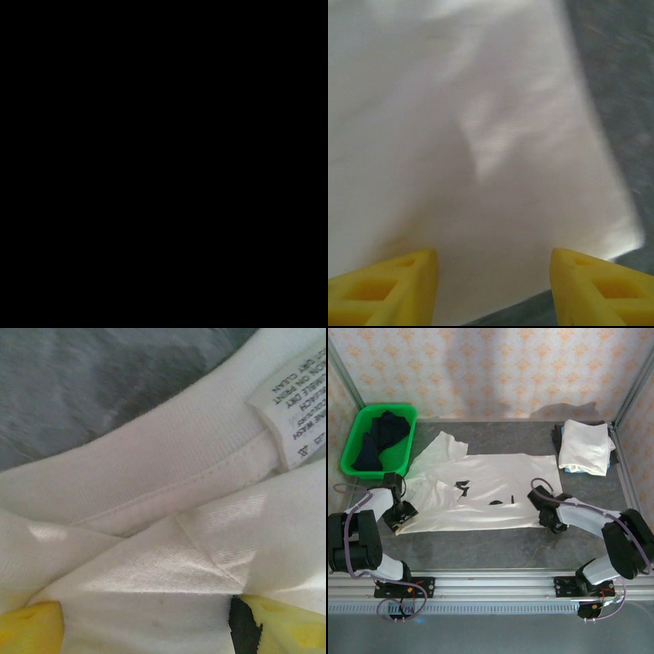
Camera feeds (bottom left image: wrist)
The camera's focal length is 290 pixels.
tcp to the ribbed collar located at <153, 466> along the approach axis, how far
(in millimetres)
I'd say 6 mm.
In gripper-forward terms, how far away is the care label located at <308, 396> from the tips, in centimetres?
About 0.8 cm.
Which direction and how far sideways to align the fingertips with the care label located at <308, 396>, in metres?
For the care label located at <308, 396>: 0.041 m to the right.
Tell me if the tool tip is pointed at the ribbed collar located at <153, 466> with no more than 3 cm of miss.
nope
